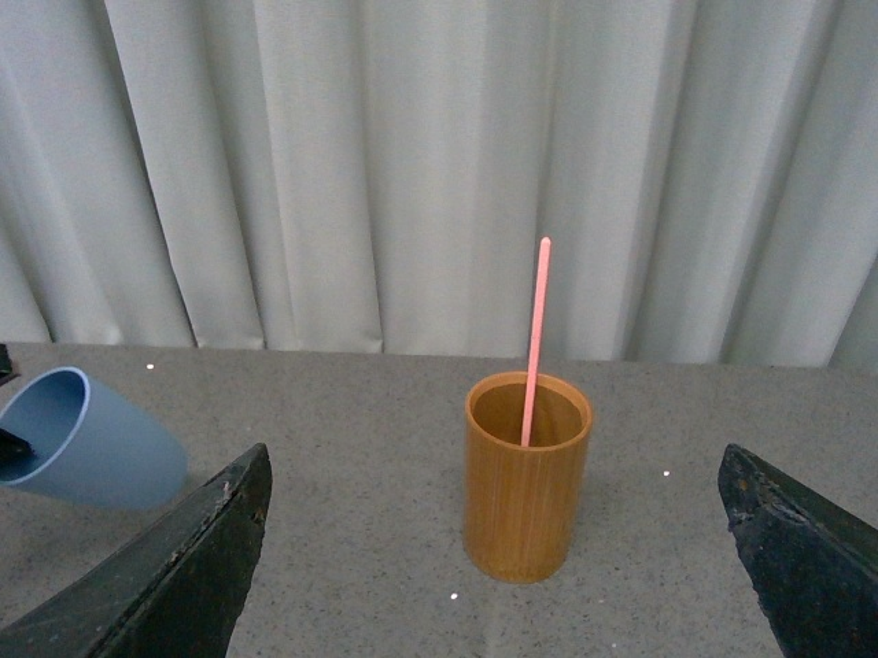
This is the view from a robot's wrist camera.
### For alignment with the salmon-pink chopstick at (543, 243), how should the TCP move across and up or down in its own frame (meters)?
right: 0.063 m / down: 0.063 m

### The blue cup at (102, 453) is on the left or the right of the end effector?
left

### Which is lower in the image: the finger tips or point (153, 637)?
point (153, 637)

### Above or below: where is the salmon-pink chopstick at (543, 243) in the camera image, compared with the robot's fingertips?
above

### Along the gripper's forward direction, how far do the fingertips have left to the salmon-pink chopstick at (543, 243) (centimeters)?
28.1 cm

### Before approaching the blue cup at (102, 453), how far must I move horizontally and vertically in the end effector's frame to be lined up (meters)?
left: 0.216 m / down: 0.159 m

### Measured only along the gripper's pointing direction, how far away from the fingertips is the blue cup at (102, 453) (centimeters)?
17.5 cm

